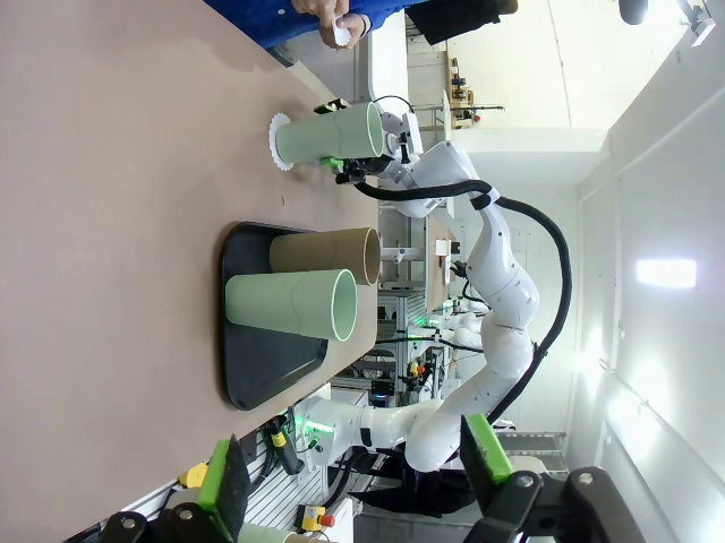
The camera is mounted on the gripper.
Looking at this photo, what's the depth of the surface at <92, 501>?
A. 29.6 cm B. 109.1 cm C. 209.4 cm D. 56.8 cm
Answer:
A
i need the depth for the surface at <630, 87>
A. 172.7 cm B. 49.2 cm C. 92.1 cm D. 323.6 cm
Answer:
D
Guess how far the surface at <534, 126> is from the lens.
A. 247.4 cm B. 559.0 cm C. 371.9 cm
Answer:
C
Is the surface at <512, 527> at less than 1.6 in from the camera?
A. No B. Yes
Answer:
A
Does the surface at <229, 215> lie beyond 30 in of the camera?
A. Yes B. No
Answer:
B
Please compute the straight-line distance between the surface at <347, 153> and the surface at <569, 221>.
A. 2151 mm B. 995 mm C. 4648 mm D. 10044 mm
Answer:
C
